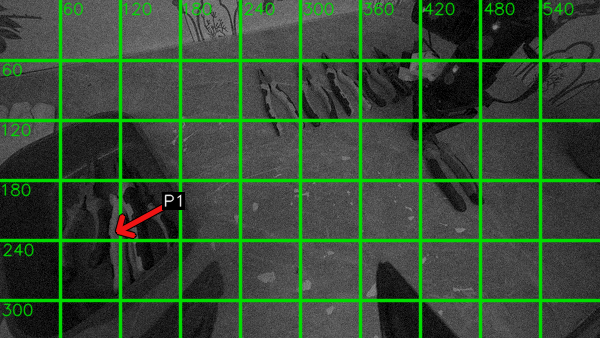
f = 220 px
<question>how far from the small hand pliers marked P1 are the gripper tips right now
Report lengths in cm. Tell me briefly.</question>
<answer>My estimate: 29.7 centimetres.</answer>
